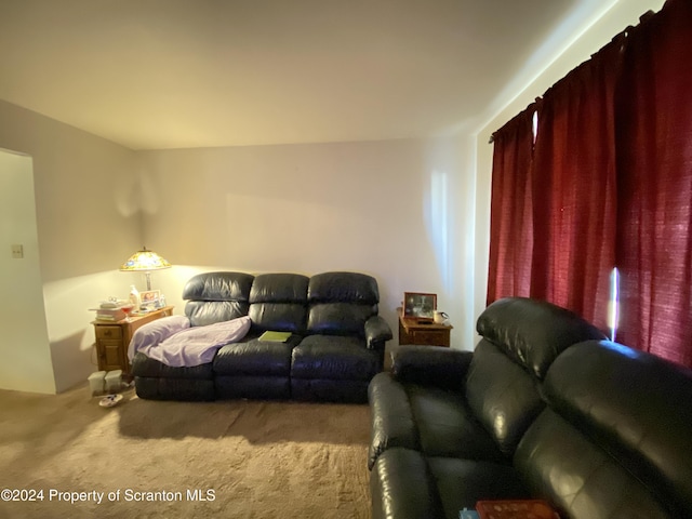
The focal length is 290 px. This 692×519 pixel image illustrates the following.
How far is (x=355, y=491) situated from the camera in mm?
1621

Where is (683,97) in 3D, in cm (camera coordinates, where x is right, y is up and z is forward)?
(120, 57, 104)

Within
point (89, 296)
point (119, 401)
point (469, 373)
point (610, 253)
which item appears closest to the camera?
point (610, 253)

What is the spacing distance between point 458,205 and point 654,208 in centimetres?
218

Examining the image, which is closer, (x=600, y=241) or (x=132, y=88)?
(x=600, y=241)

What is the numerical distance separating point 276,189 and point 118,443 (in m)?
2.66

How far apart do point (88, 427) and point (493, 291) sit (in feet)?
10.9

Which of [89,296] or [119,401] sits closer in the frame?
[119,401]

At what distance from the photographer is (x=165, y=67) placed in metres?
1.84

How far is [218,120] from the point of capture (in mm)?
2705

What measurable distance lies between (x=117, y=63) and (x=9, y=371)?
3015mm

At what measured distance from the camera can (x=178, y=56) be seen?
1727 millimetres

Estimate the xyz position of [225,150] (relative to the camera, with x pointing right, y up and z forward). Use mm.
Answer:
(-1450, 1307, 3520)

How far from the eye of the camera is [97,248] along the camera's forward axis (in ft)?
10.3

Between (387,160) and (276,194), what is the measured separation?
1.36 meters

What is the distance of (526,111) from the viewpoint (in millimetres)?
1993

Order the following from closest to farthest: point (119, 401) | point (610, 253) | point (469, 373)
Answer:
point (610, 253) → point (469, 373) → point (119, 401)

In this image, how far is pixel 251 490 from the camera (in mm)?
1631

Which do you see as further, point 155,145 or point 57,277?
point 155,145

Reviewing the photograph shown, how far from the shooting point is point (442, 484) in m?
1.11

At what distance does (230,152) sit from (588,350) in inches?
146

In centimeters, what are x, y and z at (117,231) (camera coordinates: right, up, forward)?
(-263, 32, 337)

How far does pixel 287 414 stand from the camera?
7.61 ft
